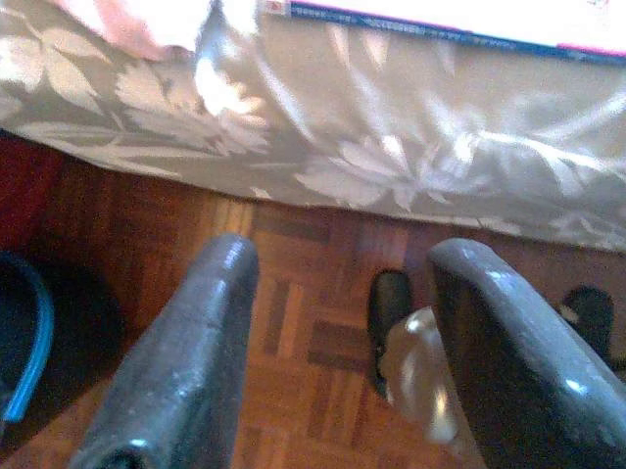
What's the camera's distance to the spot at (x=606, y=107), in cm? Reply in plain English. The spot at (x=606, y=107) appears at a camera distance of 23.0 centimetres.
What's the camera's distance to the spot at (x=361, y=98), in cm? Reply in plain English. The spot at (x=361, y=98) appears at a camera distance of 25.5 centimetres.
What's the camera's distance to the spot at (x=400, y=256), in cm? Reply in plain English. The spot at (x=400, y=256) appears at a camera distance of 66.8 centimetres.
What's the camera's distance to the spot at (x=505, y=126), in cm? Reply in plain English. The spot at (x=505, y=126) appears at a camera distance of 24.9 centimetres.
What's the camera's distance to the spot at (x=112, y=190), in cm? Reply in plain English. The spot at (x=112, y=190) appears at a camera distance of 72.0 centimetres.
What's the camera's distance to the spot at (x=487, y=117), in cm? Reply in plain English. The spot at (x=487, y=117) appears at a camera distance of 24.7 centimetres.
